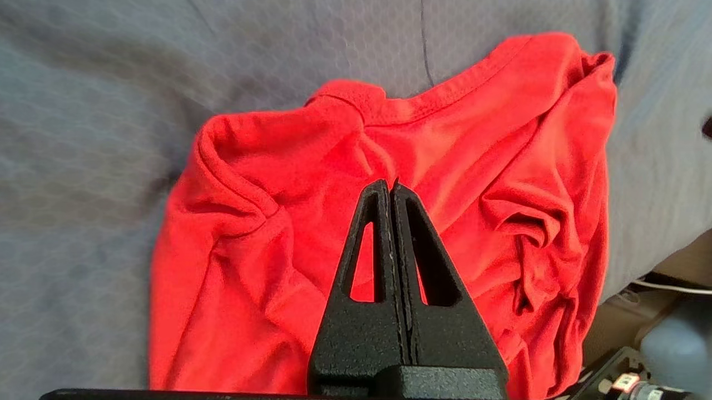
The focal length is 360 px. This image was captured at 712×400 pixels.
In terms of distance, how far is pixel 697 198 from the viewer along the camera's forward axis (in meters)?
0.459

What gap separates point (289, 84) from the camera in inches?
6.50

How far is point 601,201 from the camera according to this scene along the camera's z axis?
0.895 feet

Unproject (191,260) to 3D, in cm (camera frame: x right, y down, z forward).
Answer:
(-6.6, 2.3, 14.6)

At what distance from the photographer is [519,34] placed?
0.238 meters

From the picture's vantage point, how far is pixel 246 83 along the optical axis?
0.154m

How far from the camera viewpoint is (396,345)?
7.5 cm

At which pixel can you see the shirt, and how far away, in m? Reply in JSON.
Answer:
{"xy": [251, 238], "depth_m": 0.150}

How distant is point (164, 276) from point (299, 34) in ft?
0.389

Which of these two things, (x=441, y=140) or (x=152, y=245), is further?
(x=441, y=140)

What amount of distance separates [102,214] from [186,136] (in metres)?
0.043

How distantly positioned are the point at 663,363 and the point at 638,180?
1029 millimetres

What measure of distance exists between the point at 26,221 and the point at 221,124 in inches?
2.88

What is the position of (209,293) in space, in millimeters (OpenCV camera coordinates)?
(-60, 37, 150)

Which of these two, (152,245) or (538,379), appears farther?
(538,379)

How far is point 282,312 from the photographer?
0.523ft

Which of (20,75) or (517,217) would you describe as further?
(517,217)

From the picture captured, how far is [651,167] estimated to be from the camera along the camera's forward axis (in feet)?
1.228
